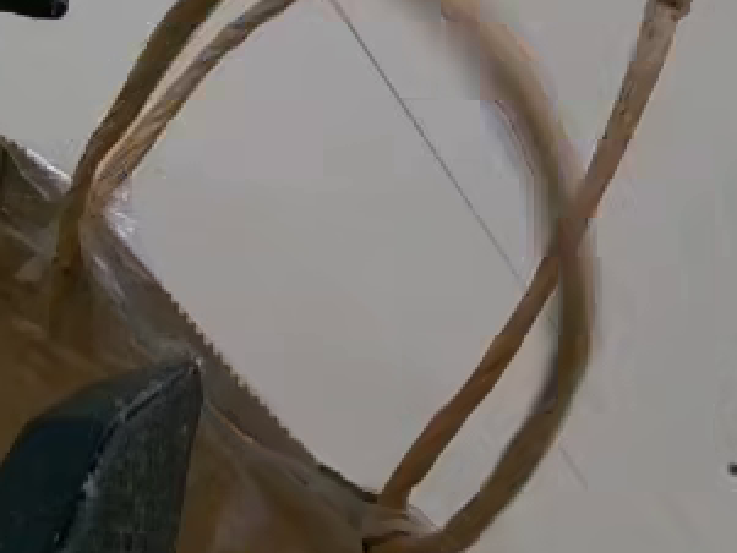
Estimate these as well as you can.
i need the depth for the spot at column 583, row 546
(1) 66.5 cm (2) 141.0 cm (3) 14.8 cm (4) 31.4 cm
(4)
how far behind the spot at column 3, row 334, depth-wise, is the spot at column 410, row 118?
(1) 9.5 cm (2) 16.7 cm (3) 51.0 cm (4) 29.1 cm
(4)
How far off is the spot at column 121, row 412 from whoever took this picture?
(1) 5.1 cm (2) 8.3 cm (3) 3.1 cm
(2)
how far is it the spot at column 187, row 402 to the spot at column 410, row 118
(1) 37.0 cm (2) 17.7 cm
(1)
